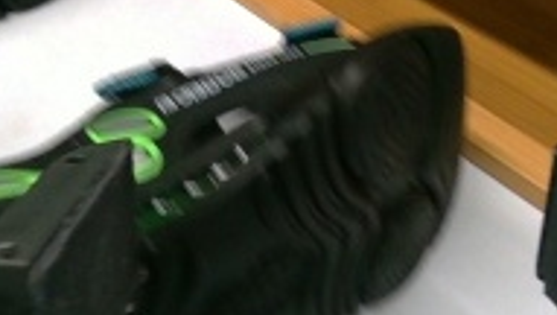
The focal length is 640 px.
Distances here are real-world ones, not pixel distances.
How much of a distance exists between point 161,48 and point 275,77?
146 millimetres

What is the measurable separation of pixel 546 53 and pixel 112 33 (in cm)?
20.4

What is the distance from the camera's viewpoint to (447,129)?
18.6cm

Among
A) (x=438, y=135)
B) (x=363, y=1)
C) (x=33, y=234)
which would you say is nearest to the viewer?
(x=33, y=234)

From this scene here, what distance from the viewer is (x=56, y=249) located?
6.9cm

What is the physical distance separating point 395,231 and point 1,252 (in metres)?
0.134

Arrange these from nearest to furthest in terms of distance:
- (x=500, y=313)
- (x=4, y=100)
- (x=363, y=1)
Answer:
1. (x=500, y=313)
2. (x=4, y=100)
3. (x=363, y=1)

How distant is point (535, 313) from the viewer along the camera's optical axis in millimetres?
206

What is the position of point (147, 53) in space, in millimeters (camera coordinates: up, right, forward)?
(48, -61, 293)

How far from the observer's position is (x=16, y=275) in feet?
0.210

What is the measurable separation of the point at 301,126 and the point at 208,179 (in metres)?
0.024

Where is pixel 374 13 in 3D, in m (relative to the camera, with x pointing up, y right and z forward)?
(0.071, 0.047, 0.308)

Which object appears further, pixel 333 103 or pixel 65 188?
pixel 333 103

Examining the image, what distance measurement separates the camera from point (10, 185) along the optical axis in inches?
5.95

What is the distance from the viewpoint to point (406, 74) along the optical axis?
0.162m

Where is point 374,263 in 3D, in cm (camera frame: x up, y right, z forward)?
(-3.0, 2.8, 18.4)

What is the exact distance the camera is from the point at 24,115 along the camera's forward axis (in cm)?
26.5

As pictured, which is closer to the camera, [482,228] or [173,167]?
[173,167]

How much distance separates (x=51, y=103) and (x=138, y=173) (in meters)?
0.137

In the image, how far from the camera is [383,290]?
195mm

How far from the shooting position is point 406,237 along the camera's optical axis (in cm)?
19.1

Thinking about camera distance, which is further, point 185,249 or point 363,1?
point 363,1

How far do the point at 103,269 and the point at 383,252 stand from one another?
11.5 centimetres
